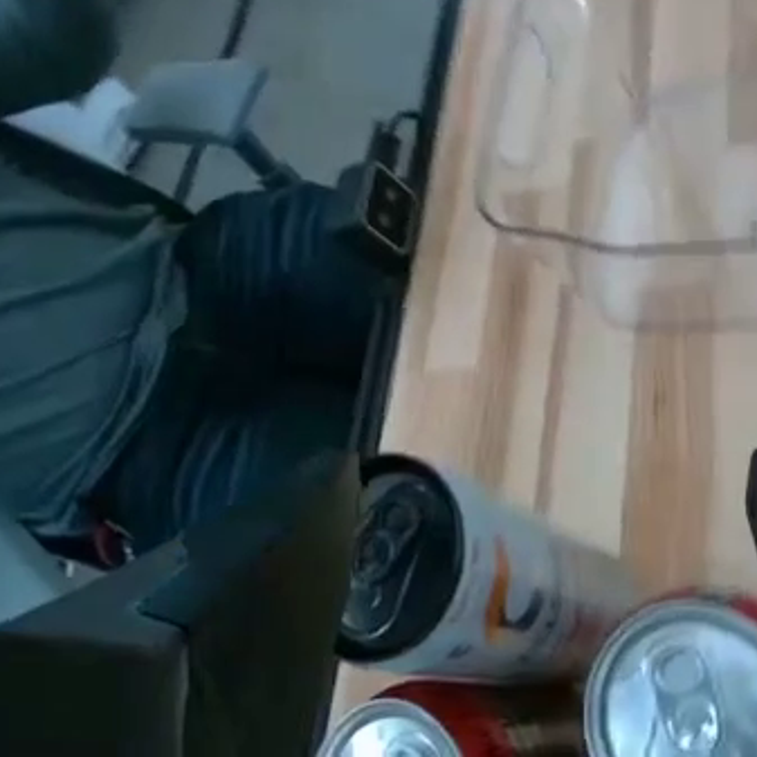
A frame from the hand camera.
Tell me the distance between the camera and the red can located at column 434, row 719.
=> approx. 200 mm
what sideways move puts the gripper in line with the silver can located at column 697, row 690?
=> right: 39 mm
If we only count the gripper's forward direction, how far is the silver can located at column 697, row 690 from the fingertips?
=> approx. 38 mm
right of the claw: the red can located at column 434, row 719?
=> no
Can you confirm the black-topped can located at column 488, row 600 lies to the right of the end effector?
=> no
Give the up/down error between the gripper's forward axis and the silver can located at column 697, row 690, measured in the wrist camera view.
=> down: 79 mm
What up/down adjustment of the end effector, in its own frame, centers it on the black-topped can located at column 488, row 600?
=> down: 71 mm
